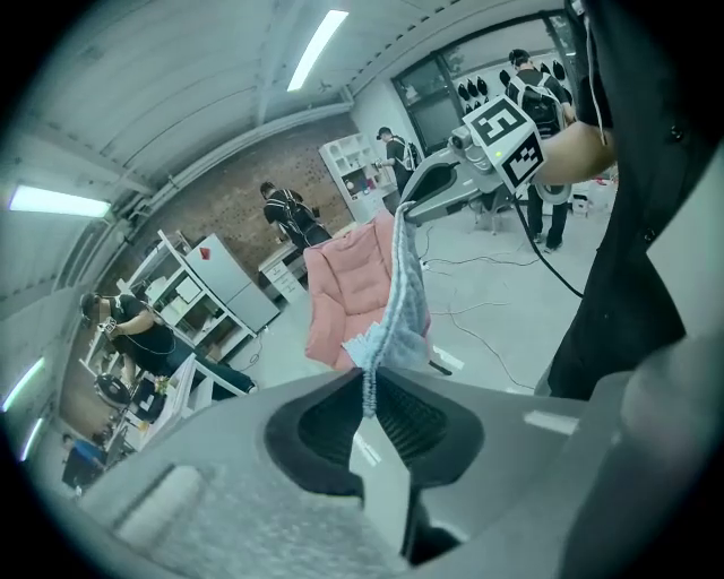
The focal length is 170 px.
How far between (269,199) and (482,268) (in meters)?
2.423

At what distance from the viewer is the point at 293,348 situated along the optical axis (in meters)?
1.711

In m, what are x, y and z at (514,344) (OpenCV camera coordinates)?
(0.914, 0.368, 0.821)

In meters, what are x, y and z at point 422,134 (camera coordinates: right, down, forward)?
(1.014, -2.664, 2.354)

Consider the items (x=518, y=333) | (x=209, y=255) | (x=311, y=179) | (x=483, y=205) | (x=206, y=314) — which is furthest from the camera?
(x=311, y=179)

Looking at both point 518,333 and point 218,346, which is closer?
point 518,333

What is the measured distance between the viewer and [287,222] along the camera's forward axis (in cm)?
189.5

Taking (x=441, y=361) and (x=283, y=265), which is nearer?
(x=441, y=361)

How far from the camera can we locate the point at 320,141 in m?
2.581

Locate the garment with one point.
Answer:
(398, 300)

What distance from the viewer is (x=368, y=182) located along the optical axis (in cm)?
304.1

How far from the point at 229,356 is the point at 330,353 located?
96.28 inches

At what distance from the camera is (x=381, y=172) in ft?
10.163

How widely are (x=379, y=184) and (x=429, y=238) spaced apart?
173.7 centimetres

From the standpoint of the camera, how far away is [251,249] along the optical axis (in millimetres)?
2484

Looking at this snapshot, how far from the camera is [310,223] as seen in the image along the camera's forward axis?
2027mm

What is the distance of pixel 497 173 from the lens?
0.472 feet

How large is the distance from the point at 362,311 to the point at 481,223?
80.92 inches
